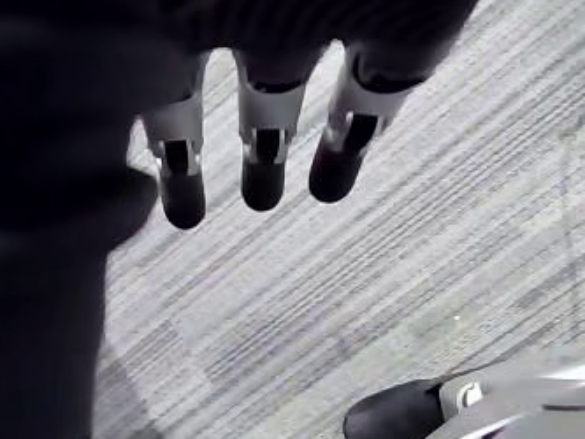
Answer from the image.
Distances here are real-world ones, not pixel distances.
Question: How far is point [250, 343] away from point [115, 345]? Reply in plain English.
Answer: Roughly 18.7 cm in a straight line.

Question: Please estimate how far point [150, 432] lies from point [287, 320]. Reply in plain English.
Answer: They're about 22.6 cm apart.

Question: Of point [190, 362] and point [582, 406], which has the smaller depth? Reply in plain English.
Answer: The closer one is point [582, 406].

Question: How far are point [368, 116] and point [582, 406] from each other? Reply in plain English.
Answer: About 12.6 cm.

